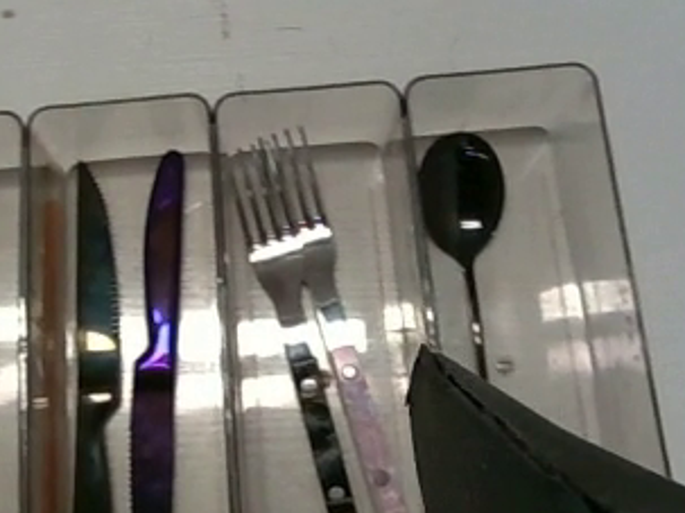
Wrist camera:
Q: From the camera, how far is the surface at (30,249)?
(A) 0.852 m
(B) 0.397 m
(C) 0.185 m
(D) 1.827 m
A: B
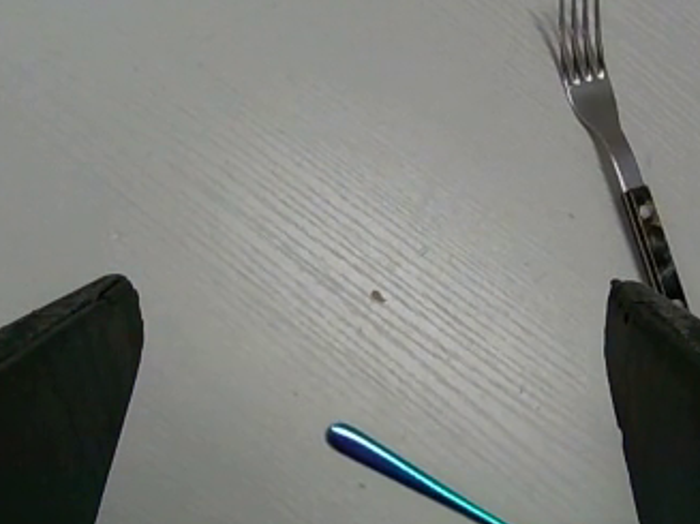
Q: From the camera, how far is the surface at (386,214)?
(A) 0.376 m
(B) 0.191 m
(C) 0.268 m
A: A
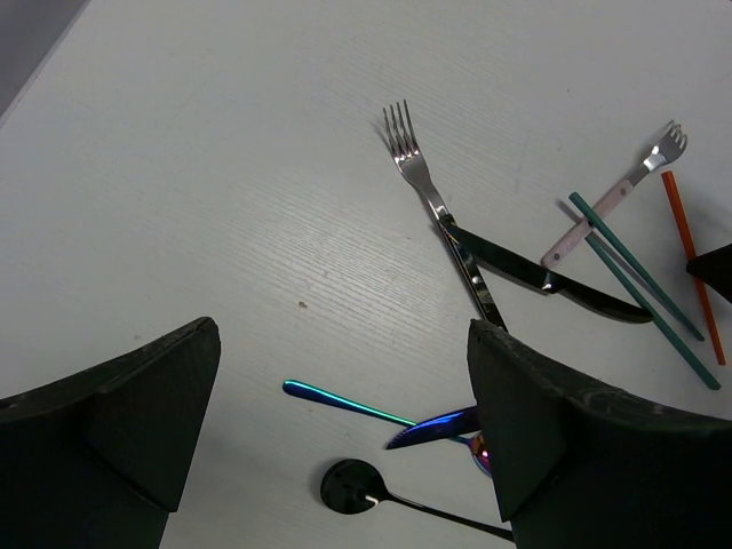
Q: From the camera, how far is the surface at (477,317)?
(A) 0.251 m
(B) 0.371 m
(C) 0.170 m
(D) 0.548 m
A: B
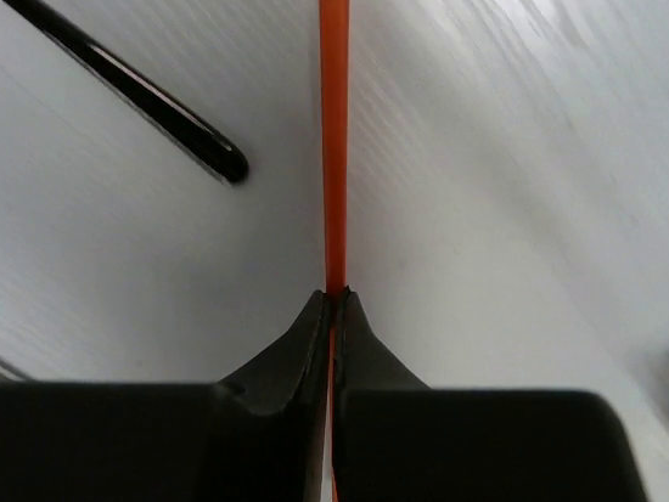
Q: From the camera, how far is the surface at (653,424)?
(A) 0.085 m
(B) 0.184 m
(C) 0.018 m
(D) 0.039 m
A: B
